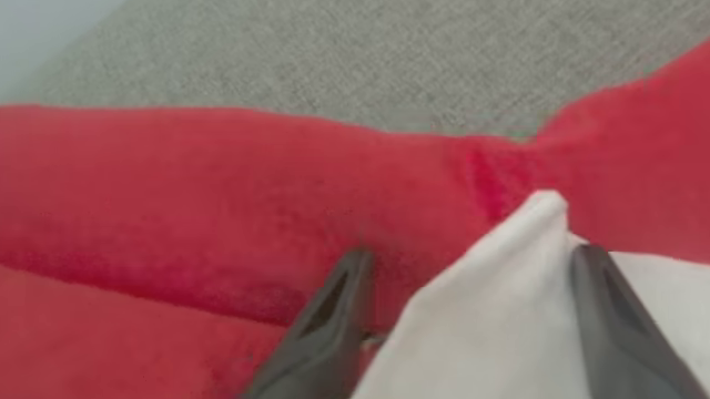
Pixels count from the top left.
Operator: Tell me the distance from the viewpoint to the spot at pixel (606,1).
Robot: 12.7 cm or so.
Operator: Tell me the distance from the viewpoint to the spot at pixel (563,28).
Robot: 12.8 cm or so.
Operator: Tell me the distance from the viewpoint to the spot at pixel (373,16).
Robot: 15.2 cm or so.
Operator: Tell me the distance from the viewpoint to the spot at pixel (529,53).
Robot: 12.8 cm or so.
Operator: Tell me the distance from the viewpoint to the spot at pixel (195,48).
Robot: 17.2 cm or so.
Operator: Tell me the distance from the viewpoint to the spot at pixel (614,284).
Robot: 8.3 cm or so.
